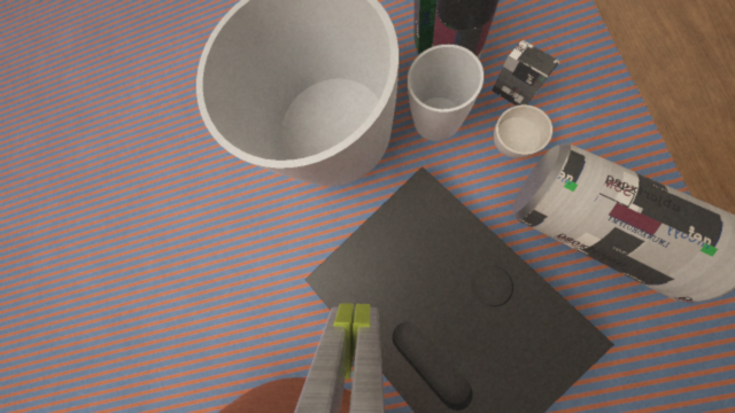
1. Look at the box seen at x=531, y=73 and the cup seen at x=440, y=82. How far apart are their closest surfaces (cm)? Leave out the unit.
3.0
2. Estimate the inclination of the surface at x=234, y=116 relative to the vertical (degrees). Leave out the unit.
6
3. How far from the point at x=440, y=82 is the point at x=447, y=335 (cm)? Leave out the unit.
21.5
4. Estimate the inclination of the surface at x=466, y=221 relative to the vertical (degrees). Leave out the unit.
90
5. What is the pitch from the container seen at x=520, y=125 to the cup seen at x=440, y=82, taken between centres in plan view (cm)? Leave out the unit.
7.4
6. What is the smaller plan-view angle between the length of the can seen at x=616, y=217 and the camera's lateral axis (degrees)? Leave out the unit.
31
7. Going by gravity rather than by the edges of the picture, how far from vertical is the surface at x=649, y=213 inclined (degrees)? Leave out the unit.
86
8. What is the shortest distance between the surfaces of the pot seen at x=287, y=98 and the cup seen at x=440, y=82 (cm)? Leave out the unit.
0.8
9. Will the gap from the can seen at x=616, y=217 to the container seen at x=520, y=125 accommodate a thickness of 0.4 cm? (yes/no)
Yes
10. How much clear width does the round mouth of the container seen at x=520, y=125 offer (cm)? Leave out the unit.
4.1
